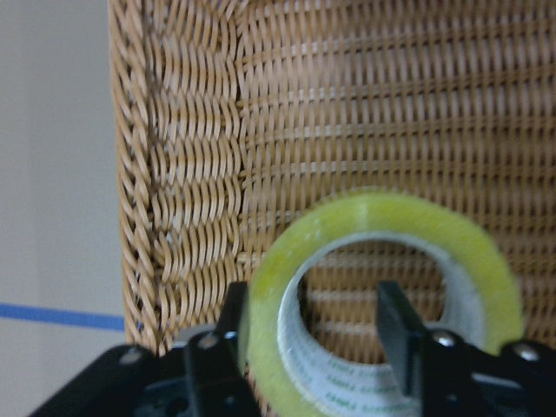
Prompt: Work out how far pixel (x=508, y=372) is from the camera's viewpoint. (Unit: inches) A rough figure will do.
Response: 4 inches.

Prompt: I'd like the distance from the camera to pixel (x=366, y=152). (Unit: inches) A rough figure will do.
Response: 8 inches.

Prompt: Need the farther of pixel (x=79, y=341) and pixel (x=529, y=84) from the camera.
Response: Pixel (x=79, y=341).

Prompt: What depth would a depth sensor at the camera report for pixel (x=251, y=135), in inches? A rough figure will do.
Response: 9 inches.

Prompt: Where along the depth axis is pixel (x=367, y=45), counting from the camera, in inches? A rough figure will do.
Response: 8 inches.

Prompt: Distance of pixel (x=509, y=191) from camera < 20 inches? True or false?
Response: True.

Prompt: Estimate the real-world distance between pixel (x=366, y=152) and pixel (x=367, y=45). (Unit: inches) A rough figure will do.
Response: 2 inches.

